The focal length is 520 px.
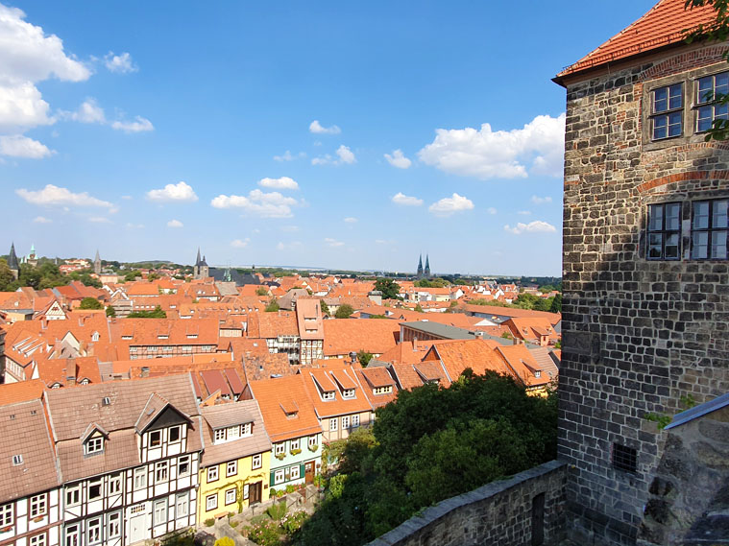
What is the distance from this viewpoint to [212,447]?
866 inches

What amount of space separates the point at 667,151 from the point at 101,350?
44.6m

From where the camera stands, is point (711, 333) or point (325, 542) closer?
point (711, 333)

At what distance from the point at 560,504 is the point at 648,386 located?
2649mm

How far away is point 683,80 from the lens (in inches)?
332

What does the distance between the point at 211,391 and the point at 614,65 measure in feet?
84.0

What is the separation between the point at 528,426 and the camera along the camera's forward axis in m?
12.2

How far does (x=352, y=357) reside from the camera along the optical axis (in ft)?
171

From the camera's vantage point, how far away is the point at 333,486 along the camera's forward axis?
60.8ft

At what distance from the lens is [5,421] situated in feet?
57.3

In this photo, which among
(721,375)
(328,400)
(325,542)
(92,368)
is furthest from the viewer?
(92,368)

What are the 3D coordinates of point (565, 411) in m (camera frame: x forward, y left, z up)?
(9.92, -3.63, -2.54)

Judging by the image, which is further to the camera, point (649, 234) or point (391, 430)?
point (391, 430)

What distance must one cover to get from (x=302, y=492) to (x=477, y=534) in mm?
17980

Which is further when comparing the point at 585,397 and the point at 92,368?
the point at 92,368

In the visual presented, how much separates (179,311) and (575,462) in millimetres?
74968

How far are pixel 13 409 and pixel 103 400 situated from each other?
9.90ft

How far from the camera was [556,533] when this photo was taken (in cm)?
942

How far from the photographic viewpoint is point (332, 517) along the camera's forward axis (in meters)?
16.2

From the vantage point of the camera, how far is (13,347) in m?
46.1

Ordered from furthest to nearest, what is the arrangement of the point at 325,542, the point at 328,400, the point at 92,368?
the point at 92,368
the point at 328,400
the point at 325,542

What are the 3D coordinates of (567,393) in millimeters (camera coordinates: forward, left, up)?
(9878, -3648, -2211)

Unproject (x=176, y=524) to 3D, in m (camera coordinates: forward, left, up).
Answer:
(20.10, 7.50, -9.97)
